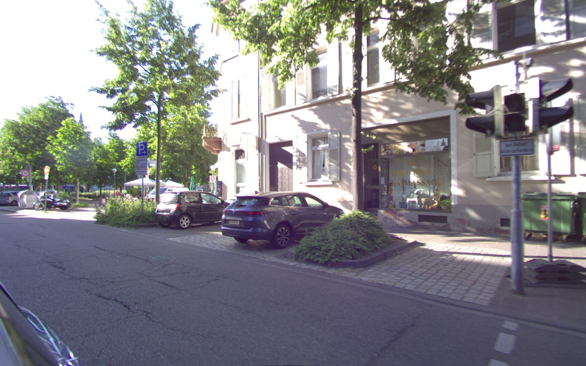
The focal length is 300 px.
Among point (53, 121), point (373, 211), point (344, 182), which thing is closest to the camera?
point (344, 182)

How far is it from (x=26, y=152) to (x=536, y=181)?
38964 millimetres

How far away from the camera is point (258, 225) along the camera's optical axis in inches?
292

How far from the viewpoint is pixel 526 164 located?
32.1ft

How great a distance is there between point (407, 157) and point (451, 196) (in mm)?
2237

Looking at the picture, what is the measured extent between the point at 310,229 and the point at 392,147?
5671 millimetres

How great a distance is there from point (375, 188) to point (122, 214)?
43.3 feet

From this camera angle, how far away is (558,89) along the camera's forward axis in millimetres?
4060

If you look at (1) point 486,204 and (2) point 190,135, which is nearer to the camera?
(1) point 486,204

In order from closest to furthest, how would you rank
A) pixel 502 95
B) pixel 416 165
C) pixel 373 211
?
pixel 502 95, pixel 416 165, pixel 373 211

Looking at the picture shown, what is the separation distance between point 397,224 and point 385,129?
3755mm

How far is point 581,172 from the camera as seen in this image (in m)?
8.54

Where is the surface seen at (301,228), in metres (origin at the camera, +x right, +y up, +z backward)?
(0.36, -1.27, -8.60)

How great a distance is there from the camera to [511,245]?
8.49m

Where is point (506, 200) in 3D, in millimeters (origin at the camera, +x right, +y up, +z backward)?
(6945, -566, -9690)

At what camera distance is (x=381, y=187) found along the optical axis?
52.0ft

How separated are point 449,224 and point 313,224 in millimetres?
5260

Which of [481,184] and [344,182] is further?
[344,182]

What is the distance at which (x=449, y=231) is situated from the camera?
1068cm

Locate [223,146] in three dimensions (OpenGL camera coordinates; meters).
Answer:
(-4.12, 2.19, -19.19)

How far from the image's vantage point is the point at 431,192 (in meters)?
12.0

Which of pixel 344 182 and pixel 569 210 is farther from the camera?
pixel 344 182

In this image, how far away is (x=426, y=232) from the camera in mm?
11179
